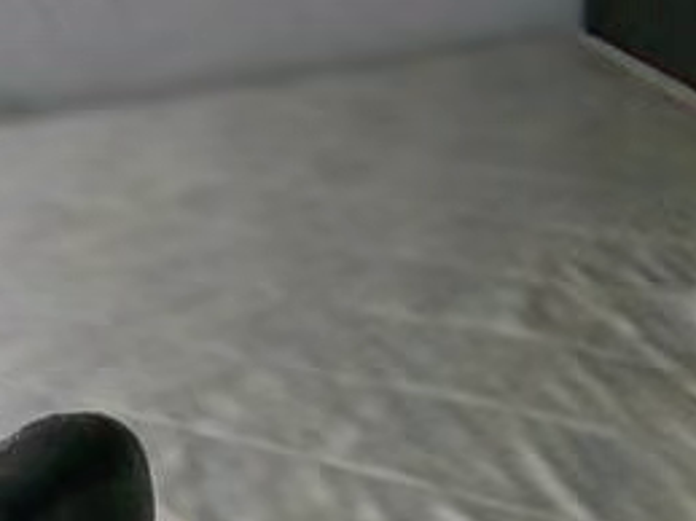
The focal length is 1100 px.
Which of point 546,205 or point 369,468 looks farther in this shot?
point 546,205

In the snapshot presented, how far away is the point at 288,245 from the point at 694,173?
375mm

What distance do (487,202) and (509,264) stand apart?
0.113 meters

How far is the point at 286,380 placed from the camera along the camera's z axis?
75.4cm

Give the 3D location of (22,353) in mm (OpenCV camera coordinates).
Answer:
(-235, 69, 807)

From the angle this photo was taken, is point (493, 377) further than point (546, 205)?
No

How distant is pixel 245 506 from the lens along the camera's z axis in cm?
63.8

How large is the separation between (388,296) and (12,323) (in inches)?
11.25

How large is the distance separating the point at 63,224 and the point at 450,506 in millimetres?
510

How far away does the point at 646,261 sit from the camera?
866 mm

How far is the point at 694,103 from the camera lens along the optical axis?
1.140m

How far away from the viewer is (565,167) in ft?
3.368

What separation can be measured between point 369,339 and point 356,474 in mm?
153

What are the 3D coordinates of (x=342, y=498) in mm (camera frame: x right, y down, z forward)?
(-3, 141, 639)

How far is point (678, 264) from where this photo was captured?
858mm

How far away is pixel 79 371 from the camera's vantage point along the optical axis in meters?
0.780

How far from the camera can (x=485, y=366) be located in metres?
0.752

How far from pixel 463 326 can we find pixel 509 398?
9.6 centimetres

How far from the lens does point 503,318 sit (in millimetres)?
804

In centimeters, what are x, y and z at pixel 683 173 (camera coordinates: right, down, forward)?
(30.6, -7.8, 99.8)
